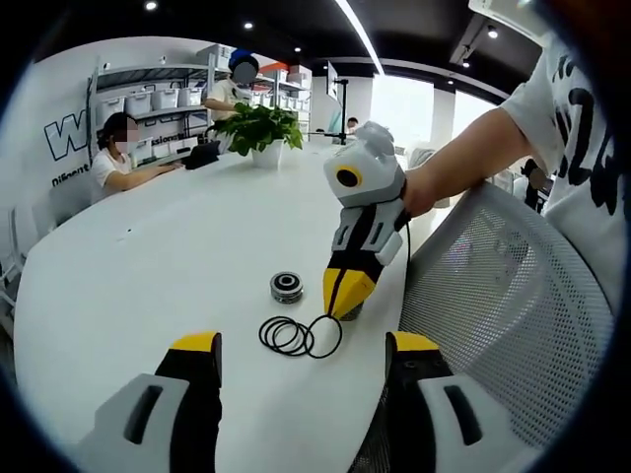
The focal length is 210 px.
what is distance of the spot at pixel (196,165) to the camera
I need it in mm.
897
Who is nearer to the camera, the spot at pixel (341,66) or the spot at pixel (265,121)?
spot at pixel (265,121)
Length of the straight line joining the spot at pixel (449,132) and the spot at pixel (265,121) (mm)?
4723
